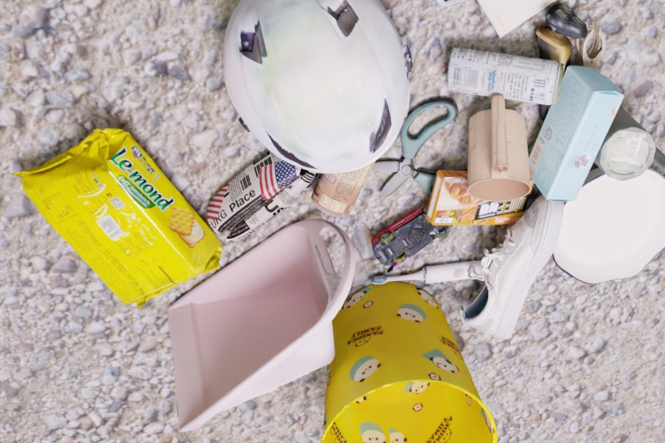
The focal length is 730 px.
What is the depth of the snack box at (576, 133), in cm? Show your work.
Edge pixels: (601, 73), (544, 197)
Real span across the view ≈ 18.3 cm
Span in pixels = √((601 - 544)² + (197 - 73)²) = 136 px
Distance from the camera = focal length × real span / span in pixels = 730 × 18.3 / 136 = 98.2 cm
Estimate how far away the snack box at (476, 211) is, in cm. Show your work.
Edge pixels: (429, 199), (527, 199)
Real span across the view ≈ 14.0 cm
Span in pixels = 527 - 429 = 98 px
Distance from the camera = focal length × real span / span in pixels = 730 × 14.0 / 98 = 104.3 cm
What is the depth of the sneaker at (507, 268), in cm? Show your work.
Edge pixels: (545, 199), (479, 332)
Real span across the view ≈ 21.4 cm
Span in pixels = √((545 - 479)² + (332 - 199)²) = 148 px
Distance from the camera = focal length × real span / span in pixels = 730 × 21.4 / 148 = 105.6 cm
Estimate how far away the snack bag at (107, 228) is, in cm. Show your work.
Edge pixels: (64, 151), (177, 285)
Real span across the view ≈ 22.6 cm
Span in pixels = √((177 - 64)² + (285 - 151)²) = 175 px
Distance from the camera = focal length × real span / span in pixels = 730 × 22.6 / 175 = 94.3 cm
